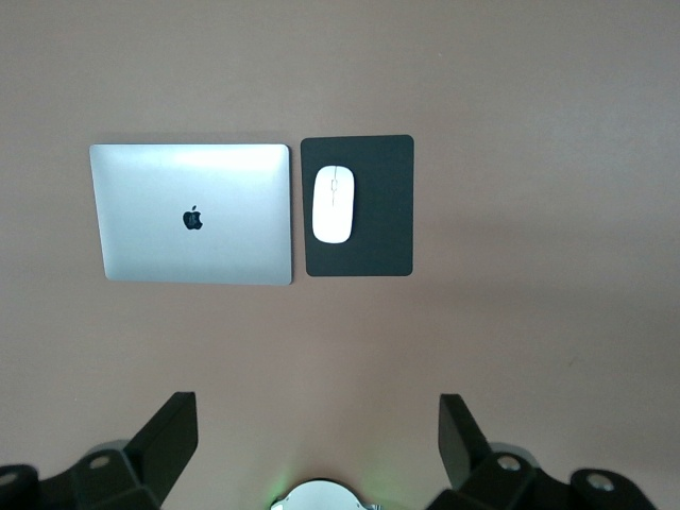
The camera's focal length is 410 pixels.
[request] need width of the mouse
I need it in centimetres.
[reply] 5.9
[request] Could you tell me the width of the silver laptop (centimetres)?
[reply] 21.1
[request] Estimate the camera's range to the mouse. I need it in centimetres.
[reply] 60.0
